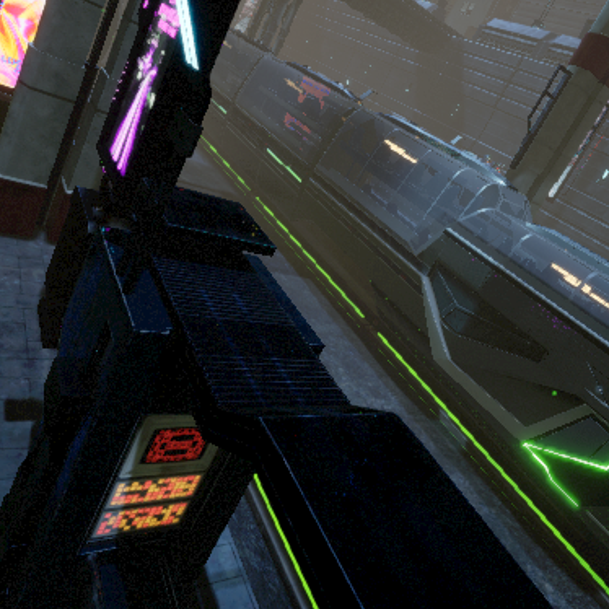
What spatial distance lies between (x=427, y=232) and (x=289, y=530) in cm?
1503

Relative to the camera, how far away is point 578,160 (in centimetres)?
2767

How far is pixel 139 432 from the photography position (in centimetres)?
454

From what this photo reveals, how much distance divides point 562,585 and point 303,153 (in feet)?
56.3

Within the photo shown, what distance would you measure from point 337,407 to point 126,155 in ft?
17.2

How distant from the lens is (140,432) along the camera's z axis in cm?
456

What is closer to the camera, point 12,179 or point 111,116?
point 111,116

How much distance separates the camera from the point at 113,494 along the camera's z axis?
15.9ft

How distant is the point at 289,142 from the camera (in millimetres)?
21280

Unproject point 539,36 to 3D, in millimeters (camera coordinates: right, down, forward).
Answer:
(15354, -17435, 31060)

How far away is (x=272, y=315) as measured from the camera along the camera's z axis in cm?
461

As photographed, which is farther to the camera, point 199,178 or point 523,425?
point 199,178

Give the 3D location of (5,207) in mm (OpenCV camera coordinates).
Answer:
(-5629, -1891, 9925)

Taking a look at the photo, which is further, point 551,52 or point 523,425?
point 551,52

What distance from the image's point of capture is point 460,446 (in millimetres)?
13590

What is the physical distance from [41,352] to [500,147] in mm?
31368

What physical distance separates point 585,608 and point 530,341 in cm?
502

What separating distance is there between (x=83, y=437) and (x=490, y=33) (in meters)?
38.8

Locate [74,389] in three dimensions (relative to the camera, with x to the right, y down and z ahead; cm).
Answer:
(-181, 63, 434)

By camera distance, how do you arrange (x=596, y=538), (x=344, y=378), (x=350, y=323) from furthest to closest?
1. (x=350, y=323)
2. (x=344, y=378)
3. (x=596, y=538)

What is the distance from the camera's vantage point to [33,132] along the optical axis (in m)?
9.35

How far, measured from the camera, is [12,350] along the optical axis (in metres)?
8.00

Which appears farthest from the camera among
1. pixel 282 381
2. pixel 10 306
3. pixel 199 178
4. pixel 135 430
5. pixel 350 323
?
pixel 199 178
